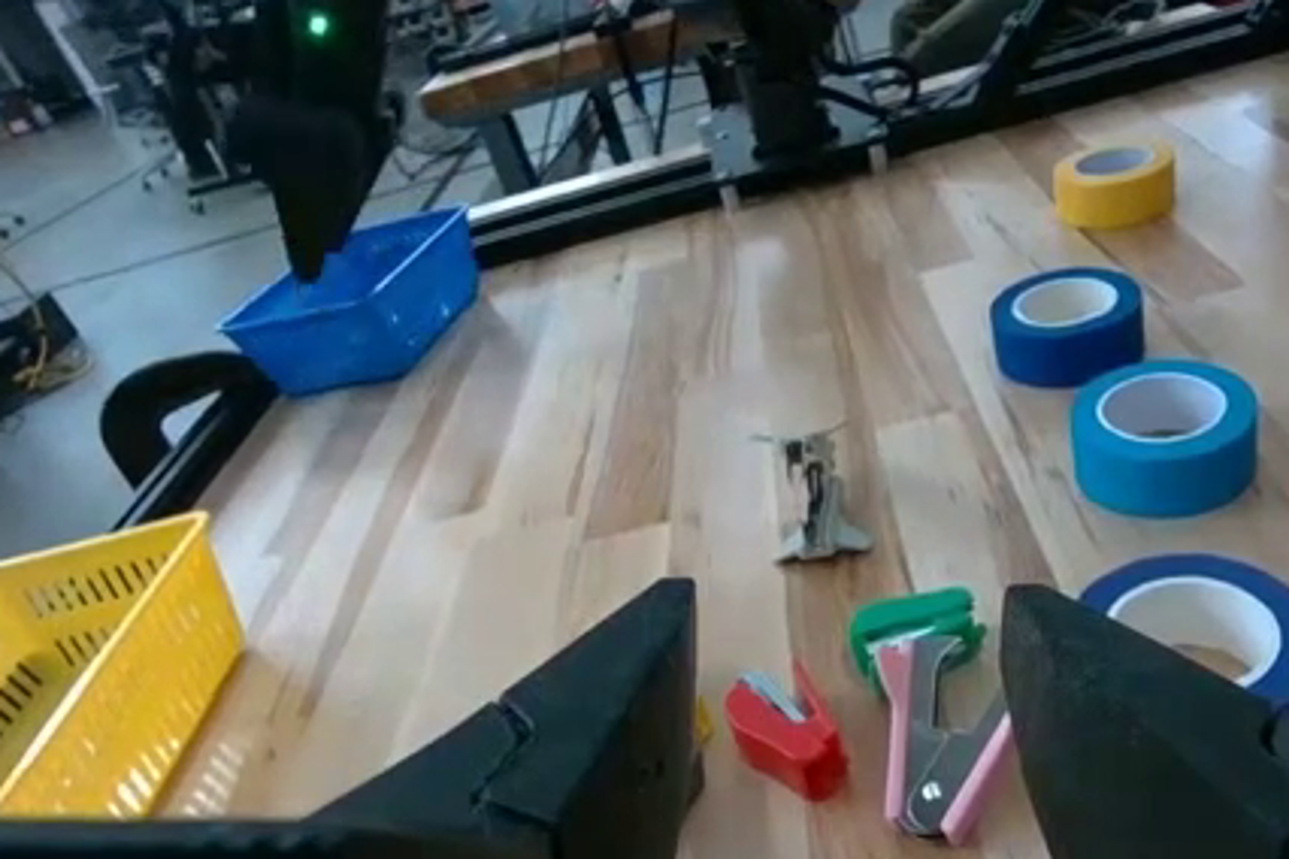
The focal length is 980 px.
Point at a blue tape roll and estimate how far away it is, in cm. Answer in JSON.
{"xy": [1199, 600], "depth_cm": 26.6}
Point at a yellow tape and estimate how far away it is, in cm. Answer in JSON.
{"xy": [1118, 176], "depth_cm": 50.6}
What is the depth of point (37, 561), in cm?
38.8
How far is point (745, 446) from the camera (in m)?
0.434
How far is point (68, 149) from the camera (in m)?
4.764
